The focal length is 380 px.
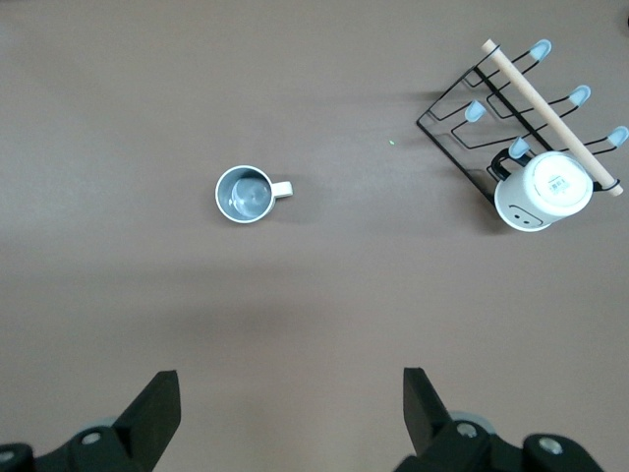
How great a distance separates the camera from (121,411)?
0.661 m

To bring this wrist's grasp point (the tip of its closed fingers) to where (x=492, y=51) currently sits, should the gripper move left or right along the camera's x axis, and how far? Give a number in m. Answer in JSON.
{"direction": "right", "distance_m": 0.222}

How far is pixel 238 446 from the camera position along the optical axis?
666mm

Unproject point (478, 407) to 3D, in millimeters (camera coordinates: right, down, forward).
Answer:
(282, 297, 660)

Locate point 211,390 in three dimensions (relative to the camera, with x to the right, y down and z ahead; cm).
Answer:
(-18.3, 26.7, 66.0)

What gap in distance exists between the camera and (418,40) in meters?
0.615

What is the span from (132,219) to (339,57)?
1.436 feet

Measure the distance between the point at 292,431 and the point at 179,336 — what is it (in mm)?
257

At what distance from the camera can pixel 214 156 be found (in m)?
0.631

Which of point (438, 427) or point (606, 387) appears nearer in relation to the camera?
point (438, 427)

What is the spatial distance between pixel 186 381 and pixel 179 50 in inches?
21.93

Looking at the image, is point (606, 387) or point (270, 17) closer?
point (270, 17)

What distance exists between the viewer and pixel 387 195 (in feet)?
2.083

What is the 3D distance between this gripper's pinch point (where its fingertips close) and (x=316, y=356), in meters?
0.513

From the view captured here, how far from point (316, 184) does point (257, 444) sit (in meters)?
0.467

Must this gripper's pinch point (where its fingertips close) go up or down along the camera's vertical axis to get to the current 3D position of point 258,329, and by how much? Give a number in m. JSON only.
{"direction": "down", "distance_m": 0.099}

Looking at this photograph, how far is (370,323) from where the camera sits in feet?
2.135

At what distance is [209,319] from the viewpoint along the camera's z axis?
65.1 centimetres

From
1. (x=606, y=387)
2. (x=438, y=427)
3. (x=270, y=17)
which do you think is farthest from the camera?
(x=606, y=387)

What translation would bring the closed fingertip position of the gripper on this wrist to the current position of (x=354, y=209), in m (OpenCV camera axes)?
(0.073, -0.106, 0.473)

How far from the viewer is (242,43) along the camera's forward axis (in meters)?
0.617

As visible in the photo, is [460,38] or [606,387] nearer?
[460,38]

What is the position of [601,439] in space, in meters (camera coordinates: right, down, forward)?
(0.499, 0.353, 0.662)

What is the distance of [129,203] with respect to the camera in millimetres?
637

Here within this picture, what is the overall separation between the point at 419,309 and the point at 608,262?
1.091 feet

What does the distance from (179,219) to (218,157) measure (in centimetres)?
12.3

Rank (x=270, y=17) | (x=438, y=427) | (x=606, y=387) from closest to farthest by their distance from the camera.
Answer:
(x=438, y=427) < (x=270, y=17) < (x=606, y=387)
